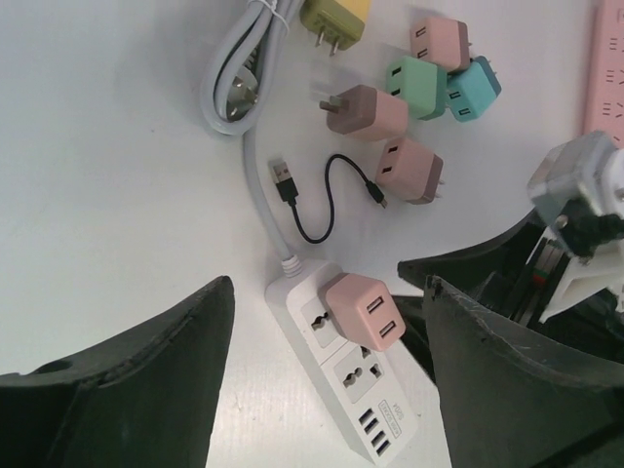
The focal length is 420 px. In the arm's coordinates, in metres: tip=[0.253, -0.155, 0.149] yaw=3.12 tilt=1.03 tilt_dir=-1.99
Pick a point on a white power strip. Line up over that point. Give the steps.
White power strip: pixel (355, 380)
Going straight down, the gripper lands at: (210, 270)
Offset right in the image ~ 0.094 m
Offset up in the image ~ -0.079 m
Image right, in the arm's axes = (cos(yaw), sin(yaw)) = (cos(3.12), sin(3.12)) = (-1.000, 0.022)
Image up, in the arm's axes = (-sin(yaw), cos(yaw)) = (-0.022, -1.000)
Move = offset right * image right + offset up * image up = 0.094 * (-1.000, 0.022) + (-0.079) * (-0.022, -1.000) = (-0.092, 0.081) m
Target = tip + move = (0.253, -0.155) + (-0.092, 0.081) = (0.161, -0.074) m
Distance to move = sqrt((-0.092)**2 + 0.081**2) = 0.123 m
Lined up to begin with (within 0.02 m)? 0.123 >= 0.02, so no
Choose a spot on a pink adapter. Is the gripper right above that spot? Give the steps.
Pink adapter: pixel (409, 171)
Going straight down, the gripper lands at: (210, 270)
Offset right in the image ~ 0.145 m
Offset up in the image ~ 0.074 m
Image right, in the arm's axes = (cos(yaw), sin(yaw)) = (cos(3.12), sin(3.12)) = (-1.000, 0.022)
Image up, in the arm's axes = (-sin(yaw), cos(yaw)) = (-0.022, -1.000)
Move = offset right * image right + offset up * image up = 0.145 * (-1.000, 0.022) + 0.074 * (-0.022, -1.000) = (-0.147, -0.071) m
Target = tip + move = (0.253, -0.155) + (-0.147, -0.071) = (0.106, -0.226) m
Distance to move = sqrt((-0.147)**2 + (-0.071)**2) = 0.163 m
Lined up (within 0.02 m)? 0.163 >= 0.02, so no
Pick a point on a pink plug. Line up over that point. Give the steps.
Pink plug: pixel (366, 112)
Going straight down, the gripper lands at: (210, 270)
Offset right in the image ~ 0.093 m
Offset up in the image ~ 0.106 m
Image right, in the arm's axes = (cos(yaw), sin(yaw)) = (cos(3.12), sin(3.12)) = (-1.000, 0.022)
Image up, in the arm's axes = (-sin(yaw), cos(yaw)) = (-0.022, -1.000)
Move = offset right * image right + offset up * image up = 0.093 * (-1.000, 0.022) + 0.106 * (-0.022, -1.000) = (-0.095, -0.104) m
Target = tip + move = (0.253, -0.155) + (-0.095, -0.104) = (0.158, -0.259) m
Distance to move = sqrt((-0.095)**2 + (-0.104)**2) = 0.141 m
Lined up to begin with (within 0.02 m)? 0.141 >= 0.02, so no
